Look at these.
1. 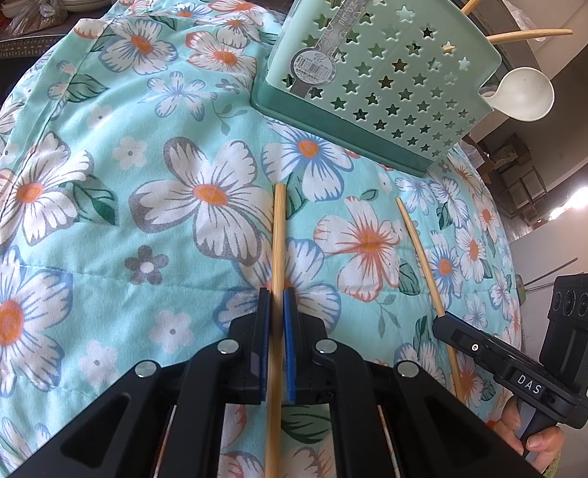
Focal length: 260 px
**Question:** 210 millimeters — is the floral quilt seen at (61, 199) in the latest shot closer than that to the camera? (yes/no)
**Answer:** yes

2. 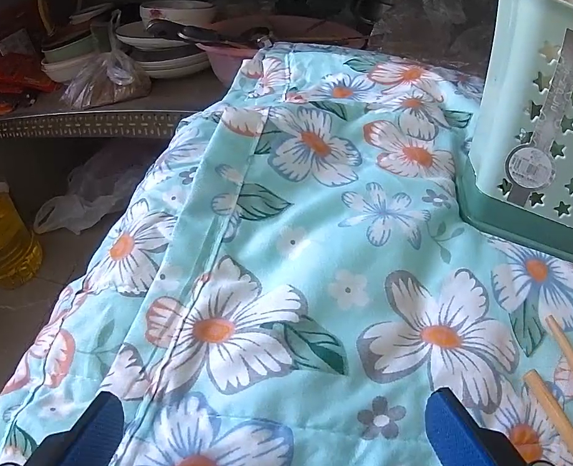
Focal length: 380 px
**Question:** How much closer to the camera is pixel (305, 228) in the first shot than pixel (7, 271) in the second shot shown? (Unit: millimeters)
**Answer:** 575 millimeters

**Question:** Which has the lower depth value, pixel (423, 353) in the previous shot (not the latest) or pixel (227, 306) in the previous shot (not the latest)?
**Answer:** pixel (227, 306) in the previous shot (not the latest)

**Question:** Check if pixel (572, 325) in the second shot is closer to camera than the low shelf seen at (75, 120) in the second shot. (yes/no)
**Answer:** yes

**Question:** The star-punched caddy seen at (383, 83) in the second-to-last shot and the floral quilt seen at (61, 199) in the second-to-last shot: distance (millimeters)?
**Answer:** 197 millimeters

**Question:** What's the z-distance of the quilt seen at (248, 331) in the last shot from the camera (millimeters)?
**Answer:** 151 millimeters

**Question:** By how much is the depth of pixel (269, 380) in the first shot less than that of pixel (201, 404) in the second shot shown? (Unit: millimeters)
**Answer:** 23 millimeters

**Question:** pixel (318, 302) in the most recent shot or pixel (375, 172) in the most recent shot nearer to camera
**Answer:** pixel (318, 302) in the most recent shot

